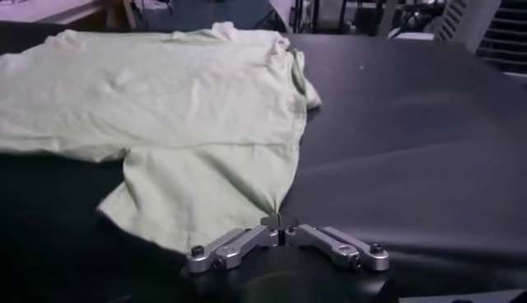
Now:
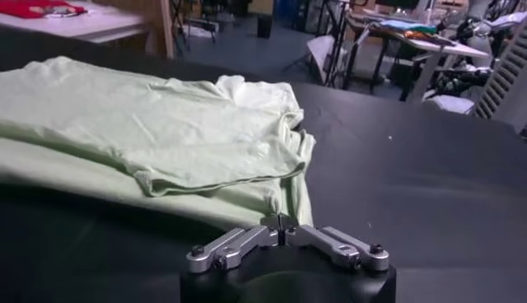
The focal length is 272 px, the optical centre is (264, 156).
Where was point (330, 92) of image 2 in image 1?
[303, 37]
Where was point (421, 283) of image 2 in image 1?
[396, 160]
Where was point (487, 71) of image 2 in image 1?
[443, 0]
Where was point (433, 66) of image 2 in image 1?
[394, 4]
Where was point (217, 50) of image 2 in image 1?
[177, 21]
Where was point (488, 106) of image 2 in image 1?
[447, 33]
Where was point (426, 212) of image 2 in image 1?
[395, 116]
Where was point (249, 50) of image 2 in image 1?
[210, 16]
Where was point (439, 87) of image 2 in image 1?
[402, 25]
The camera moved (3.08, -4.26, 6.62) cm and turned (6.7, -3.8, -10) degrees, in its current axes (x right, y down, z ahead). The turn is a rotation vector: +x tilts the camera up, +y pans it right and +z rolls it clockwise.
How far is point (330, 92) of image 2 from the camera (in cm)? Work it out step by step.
Same point in image 1: (303, 37)
Lens distortion: small
With the camera's turn undone = (303, 37) rotated by (-6.7, 3.8, 10) degrees = (336, 81)
Shift in y = 81 − 92 = -11 px
Pixels from centre = 81 − 156 = -75 px
Depth = (focal length × move down − pixels from centre × move ahead) ÷ shift = (272 × (-4.26) − (-75) × 6.62) ÷ (-11) = (-1158.72 − (-496.5)) ÷ (-11) = -662.22 ÷ (-11) = 60.2 cm
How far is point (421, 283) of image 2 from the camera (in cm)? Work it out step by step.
Same point in image 1: (396, 160)
Lens distortion: small
With the camera's turn undone = (396, 160) rotated by (-6.7, 3.8, 10) degrees = (415, 218)
Shift in y = 218 − 283 = -65 px
Pixels from centre = 218 − 156 = 62 px
Depth = (focal length × move down − pixels from centre × move ahead) ÷ shift = (272 × (-4.26) − 62 × 6.62) ÷ (-65) = (-1158.72 − 410.44) ÷ (-65) = -1569.16 ÷ (-65) = 24.1 cm
